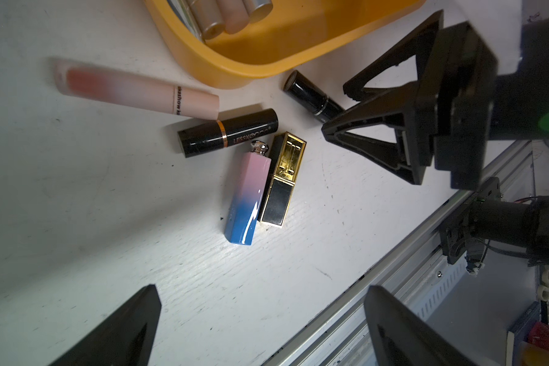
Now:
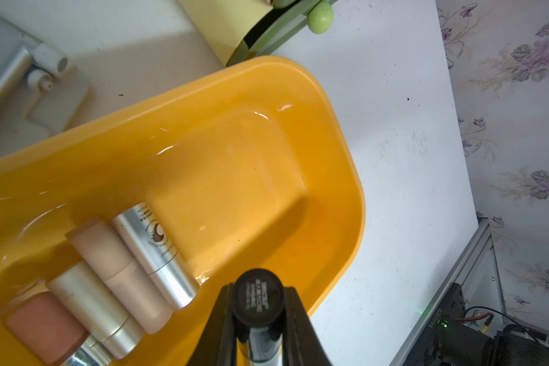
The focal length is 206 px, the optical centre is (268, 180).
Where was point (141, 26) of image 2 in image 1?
out of view
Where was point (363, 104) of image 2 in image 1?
out of view
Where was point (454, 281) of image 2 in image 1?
[492, 176]
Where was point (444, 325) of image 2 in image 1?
[481, 202]
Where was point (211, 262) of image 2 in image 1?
[276, 13]
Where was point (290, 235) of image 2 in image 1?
[346, 28]
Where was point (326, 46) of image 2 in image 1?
out of view
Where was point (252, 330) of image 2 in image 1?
moved
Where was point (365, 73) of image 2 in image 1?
out of view
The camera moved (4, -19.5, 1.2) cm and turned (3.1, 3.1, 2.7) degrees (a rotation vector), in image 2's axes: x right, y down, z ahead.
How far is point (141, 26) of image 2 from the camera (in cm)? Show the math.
Match in image 1: out of view, so can't triangulate
Estimated depth: about 15.7 cm
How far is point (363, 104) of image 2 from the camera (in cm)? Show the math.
Match in image 1: out of view, so can't triangulate
Estimated depth: about 28.7 cm
